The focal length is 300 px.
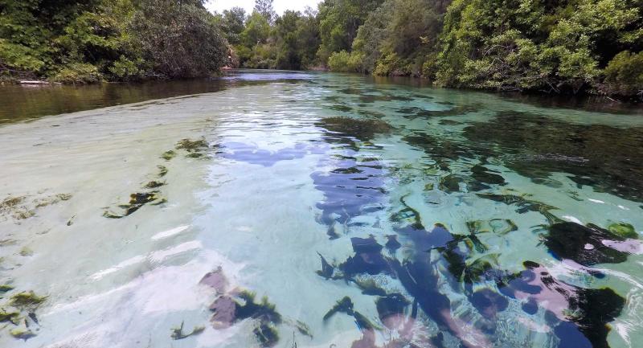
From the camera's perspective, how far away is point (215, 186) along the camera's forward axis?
3.00 m

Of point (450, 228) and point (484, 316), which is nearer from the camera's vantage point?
point (484, 316)

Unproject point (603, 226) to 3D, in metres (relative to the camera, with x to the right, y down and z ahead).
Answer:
(2.26, 0.42, 2.38)

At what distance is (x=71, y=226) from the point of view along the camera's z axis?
221cm

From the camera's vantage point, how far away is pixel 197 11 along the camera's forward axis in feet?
52.0

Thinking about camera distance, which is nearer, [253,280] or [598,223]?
[253,280]

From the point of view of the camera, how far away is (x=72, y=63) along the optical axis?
41.7ft

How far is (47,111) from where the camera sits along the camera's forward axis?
6.67 meters

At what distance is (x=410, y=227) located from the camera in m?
2.38

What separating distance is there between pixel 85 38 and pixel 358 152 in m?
14.9

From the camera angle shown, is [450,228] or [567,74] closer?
[450,228]

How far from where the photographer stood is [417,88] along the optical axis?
1461 centimetres

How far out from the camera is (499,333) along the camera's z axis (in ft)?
4.80

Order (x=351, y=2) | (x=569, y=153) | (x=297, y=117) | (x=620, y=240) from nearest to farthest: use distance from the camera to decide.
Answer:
(x=620, y=240), (x=569, y=153), (x=297, y=117), (x=351, y=2)

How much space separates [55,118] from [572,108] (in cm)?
1286

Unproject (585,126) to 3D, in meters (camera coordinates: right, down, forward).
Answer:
(5.44, -0.98, 6.11)

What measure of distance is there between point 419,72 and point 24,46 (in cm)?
2335

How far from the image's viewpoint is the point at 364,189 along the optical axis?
3.03m

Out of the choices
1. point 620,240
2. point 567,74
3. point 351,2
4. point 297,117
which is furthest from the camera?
point 351,2

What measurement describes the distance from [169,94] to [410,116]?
26.8 ft

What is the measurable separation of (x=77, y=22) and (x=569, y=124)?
1825 cm

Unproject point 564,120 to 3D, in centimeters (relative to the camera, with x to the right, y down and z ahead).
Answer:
(549, -120, 669)

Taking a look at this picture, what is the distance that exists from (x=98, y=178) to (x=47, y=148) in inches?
70.1
